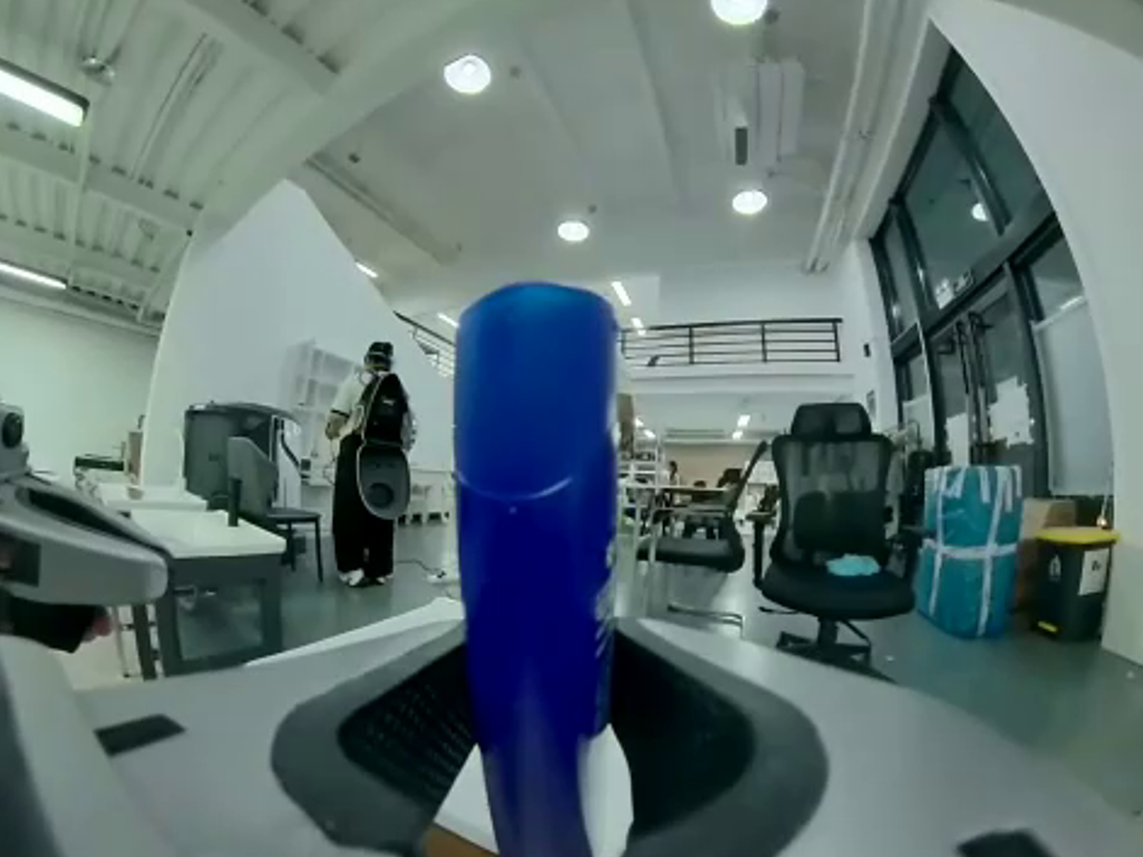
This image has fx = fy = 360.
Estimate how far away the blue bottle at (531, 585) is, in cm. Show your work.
Actual size: about 3.4 cm
Edge pixels: (462, 585), (610, 585)
Apparent size = 610 - 462 = 148 px
Depth = focal length * actual size / apparent size = 360 * 3.4 / 148 = 8.3 cm
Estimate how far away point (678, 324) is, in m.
6.012
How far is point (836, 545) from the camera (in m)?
1.204
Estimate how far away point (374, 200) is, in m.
5.473
